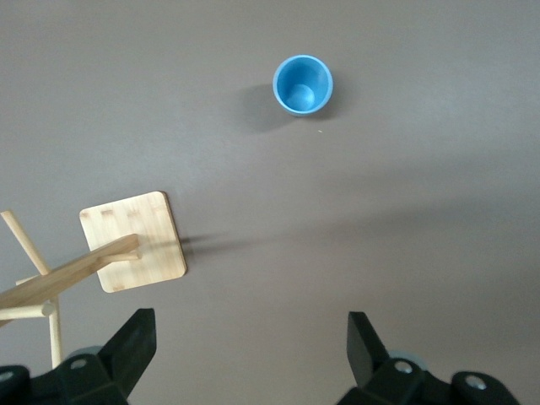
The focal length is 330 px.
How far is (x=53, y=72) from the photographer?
55.6cm

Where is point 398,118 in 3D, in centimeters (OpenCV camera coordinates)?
(21.2, -14.7, 54.7)

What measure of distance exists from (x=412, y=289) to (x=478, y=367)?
0.198 metres

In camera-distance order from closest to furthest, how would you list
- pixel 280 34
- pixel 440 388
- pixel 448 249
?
pixel 440 388 < pixel 280 34 < pixel 448 249

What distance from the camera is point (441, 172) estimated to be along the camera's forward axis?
55.6 cm

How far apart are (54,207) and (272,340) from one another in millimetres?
465

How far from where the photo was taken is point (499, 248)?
0.569m

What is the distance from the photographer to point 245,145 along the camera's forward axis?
22.09 inches

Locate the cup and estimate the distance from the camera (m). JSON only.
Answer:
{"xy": [303, 83], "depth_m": 0.538}

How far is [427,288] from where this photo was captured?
58.3 centimetres

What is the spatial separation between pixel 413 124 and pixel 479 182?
0.152 meters

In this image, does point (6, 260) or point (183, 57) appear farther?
point (6, 260)

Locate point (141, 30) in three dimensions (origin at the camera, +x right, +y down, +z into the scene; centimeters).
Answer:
(-22.0, -29.4, 54.3)

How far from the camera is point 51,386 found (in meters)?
0.099

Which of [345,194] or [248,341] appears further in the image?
[248,341]

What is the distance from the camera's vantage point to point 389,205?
566 mm

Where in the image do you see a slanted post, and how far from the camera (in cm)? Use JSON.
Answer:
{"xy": [67, 273], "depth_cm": 38.6}

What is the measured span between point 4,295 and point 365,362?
1.151 feet

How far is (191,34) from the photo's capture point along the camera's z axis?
1.776ft
